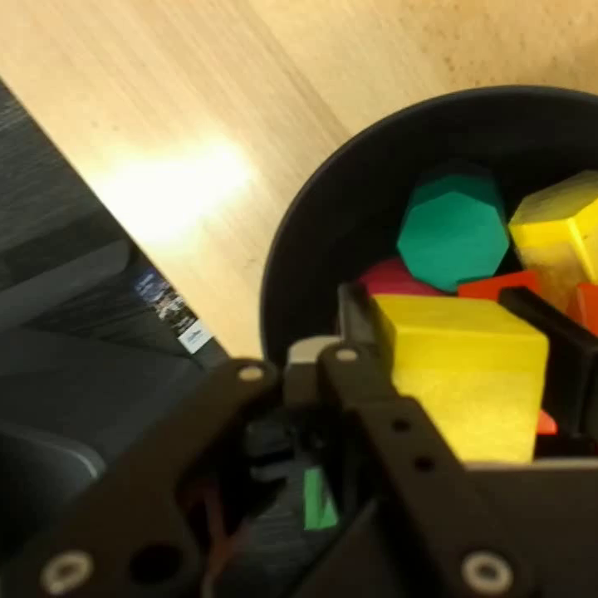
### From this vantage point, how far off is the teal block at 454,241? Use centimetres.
22.4

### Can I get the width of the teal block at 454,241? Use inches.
1.6

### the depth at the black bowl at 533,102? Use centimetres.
18.0

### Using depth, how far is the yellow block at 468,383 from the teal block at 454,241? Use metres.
0.091

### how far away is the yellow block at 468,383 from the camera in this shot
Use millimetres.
144

